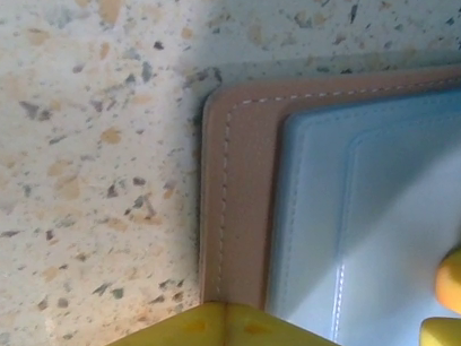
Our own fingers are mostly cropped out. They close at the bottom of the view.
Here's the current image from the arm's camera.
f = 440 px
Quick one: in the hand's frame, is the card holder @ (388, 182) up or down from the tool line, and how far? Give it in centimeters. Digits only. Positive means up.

2.7

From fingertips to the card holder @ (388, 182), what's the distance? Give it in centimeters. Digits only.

4.7

